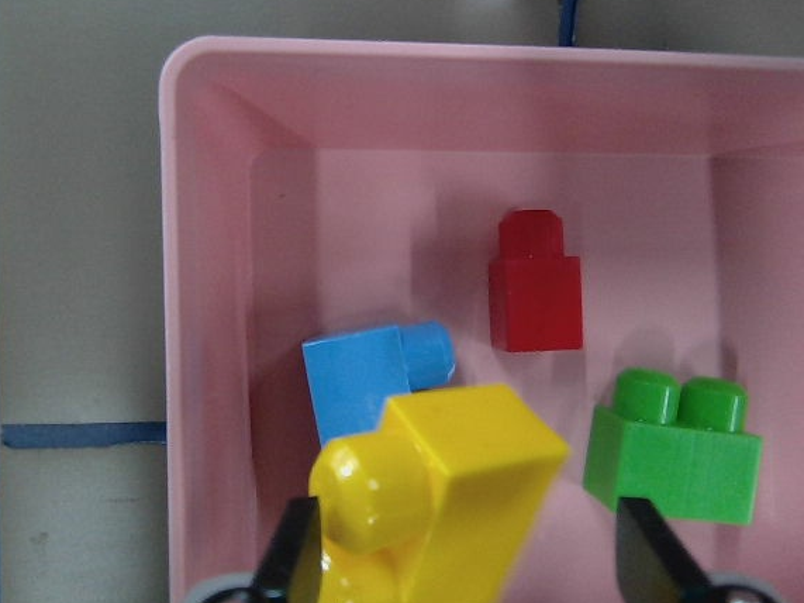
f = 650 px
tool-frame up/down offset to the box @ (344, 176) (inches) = 3.5 up
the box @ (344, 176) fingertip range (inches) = 6.6
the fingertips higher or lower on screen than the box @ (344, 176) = lower
